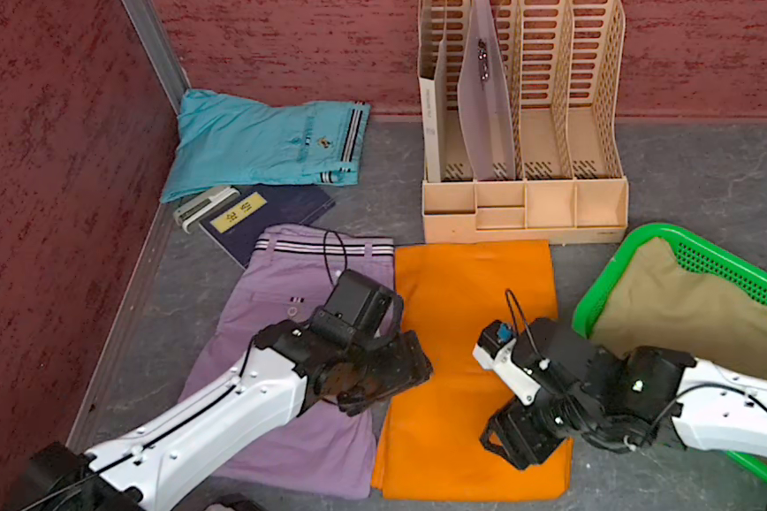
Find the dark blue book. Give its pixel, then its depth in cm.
(238, 230), 105.0 cm
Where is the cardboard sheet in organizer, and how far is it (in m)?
(431, 89), 0.864 m
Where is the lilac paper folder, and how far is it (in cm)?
(487, 126), 120.1 cm
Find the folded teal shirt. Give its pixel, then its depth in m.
(224, 141), 1.155 m
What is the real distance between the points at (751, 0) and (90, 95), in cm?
105.0
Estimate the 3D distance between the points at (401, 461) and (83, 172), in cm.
60.9
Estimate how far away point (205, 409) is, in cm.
51.1
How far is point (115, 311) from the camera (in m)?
1.022
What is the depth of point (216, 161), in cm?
112.8
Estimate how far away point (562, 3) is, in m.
1.060
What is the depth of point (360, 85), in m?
1.207
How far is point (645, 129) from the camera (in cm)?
123.0
